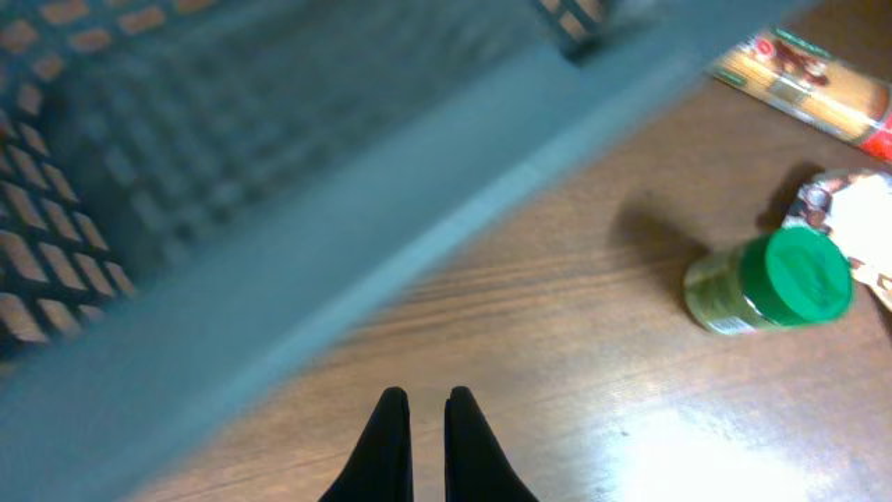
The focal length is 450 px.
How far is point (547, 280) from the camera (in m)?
0.352
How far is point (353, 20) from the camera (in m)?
0.351
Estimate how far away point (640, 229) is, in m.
0.380
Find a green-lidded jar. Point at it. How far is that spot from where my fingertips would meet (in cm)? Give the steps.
Where the fingertips would meet: pixel (442, 412), depth: about 9.5 cm
Green-lidded jar: pixel (772, 285), depth: about 28.7 cm
Forward = object depth - fingertip depth = 28.7 - 9.5 = 19.2 cm
Right of the fingertips: about 21.0 cm
Down from the fingertips: about -1.3 cm
Straight-line distance = sqrt(forward^2 + right^2 + down^2) = sqrt(19.2^2 + 21.0^2 + (-1.3)^2) = 28.5 cm
